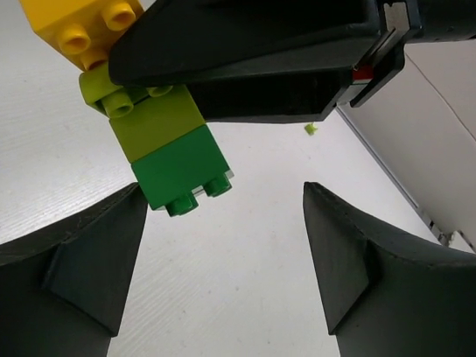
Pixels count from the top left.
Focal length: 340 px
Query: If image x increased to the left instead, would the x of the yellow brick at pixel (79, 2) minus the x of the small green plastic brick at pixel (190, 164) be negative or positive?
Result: positive
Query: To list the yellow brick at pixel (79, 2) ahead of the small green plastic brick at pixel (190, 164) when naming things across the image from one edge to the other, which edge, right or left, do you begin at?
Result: left
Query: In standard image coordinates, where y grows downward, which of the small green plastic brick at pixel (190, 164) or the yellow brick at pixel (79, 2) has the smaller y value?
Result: the yellow brick
